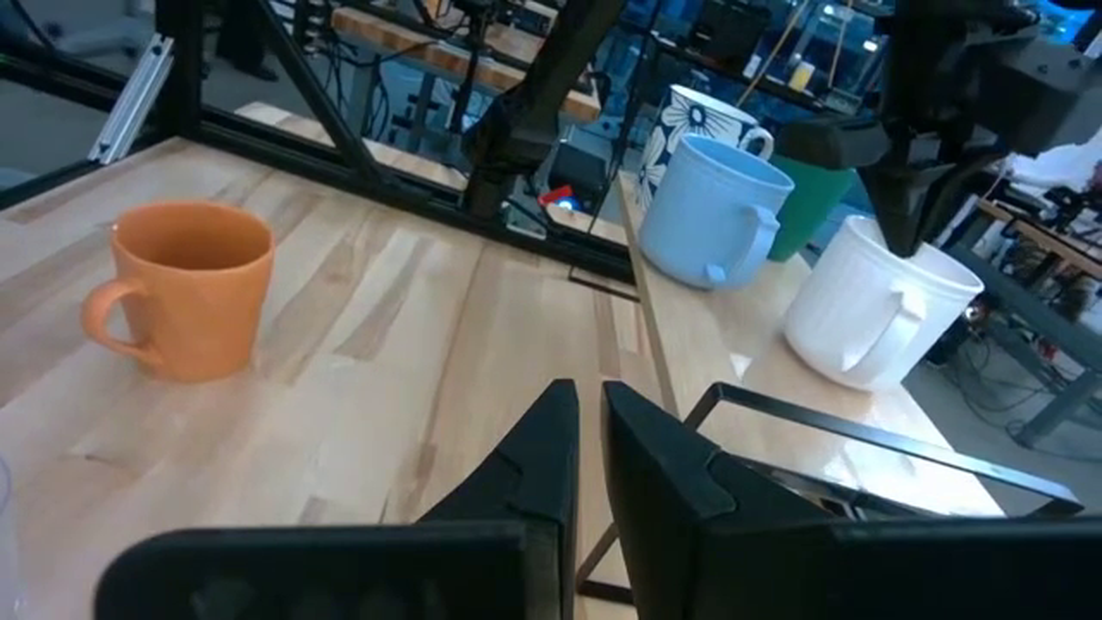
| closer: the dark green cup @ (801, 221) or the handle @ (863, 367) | handle |
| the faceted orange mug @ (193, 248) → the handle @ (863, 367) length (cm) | 45 |
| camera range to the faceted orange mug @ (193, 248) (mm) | 376 |
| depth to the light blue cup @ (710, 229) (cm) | 37 |
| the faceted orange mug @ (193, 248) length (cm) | 12 |
